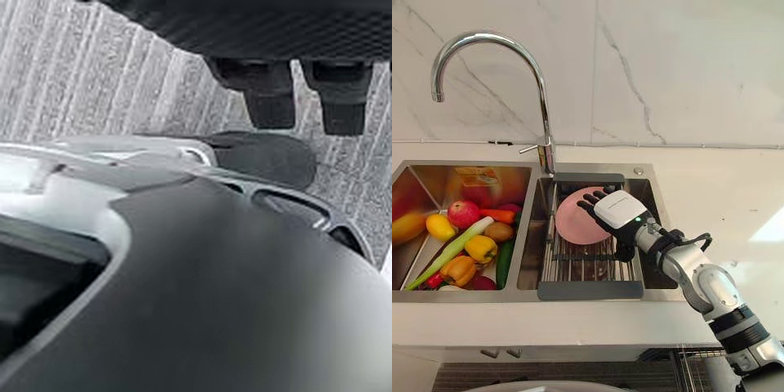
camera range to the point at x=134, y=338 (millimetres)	77
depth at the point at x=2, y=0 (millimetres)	654
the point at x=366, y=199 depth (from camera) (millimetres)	634
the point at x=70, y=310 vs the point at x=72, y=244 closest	point at x=70, y=310
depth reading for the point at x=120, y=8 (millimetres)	75
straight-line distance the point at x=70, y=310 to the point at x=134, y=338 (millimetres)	11
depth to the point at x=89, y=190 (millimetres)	167
